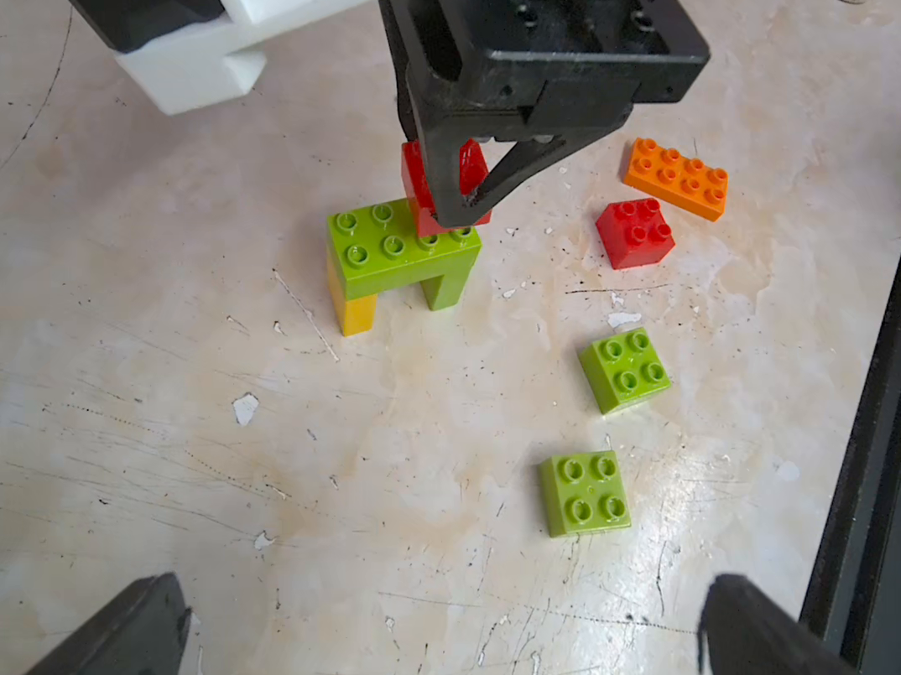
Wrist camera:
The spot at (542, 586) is 0 centimeters above the table.
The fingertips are 16 centimeters off the table.
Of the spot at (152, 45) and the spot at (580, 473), the spot at (580, 473) is lower.
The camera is 27 centimeters above the table.
